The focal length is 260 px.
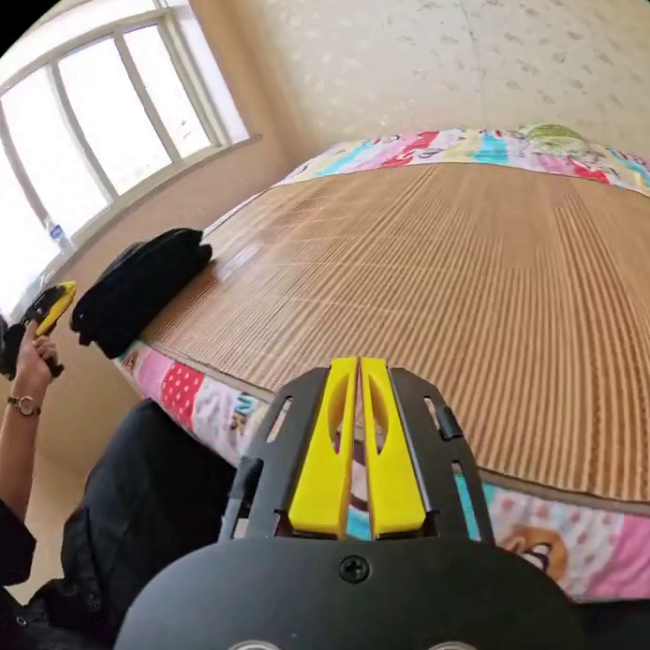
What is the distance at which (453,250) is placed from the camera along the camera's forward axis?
0.334 m

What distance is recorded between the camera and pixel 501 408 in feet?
0.534

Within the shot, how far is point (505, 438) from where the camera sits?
0.477 feet

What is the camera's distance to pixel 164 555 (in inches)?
7.90

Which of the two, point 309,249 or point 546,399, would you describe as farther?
point 309,249

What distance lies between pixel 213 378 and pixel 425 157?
905 millimetres

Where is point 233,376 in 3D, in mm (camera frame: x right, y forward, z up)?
(-110, 301, -58)

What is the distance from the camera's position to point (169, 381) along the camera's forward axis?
13.83 inches

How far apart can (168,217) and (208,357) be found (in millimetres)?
1239

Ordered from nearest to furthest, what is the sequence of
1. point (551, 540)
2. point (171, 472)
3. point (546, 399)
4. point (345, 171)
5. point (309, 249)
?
point (551, 540), point (546, 399), point (171, 472), point (309, 249), point (345, 171)

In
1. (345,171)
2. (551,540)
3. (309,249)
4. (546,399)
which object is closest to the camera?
(551,540)

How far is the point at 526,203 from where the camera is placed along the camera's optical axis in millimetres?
383

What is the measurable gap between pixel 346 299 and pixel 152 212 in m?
1.339

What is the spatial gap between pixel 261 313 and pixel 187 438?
0.218 metres

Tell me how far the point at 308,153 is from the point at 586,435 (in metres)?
1.997

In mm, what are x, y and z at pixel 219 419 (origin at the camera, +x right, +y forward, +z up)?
(-120, 269, -100)

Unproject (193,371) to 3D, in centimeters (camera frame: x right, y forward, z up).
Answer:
(-18.4, 33.9, -5.8)

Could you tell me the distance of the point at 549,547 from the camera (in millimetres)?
87

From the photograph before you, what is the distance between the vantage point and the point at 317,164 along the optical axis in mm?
1174

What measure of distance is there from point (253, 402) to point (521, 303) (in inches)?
11.86

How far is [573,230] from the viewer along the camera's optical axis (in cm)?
29.0

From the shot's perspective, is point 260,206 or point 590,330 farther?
point 260,206
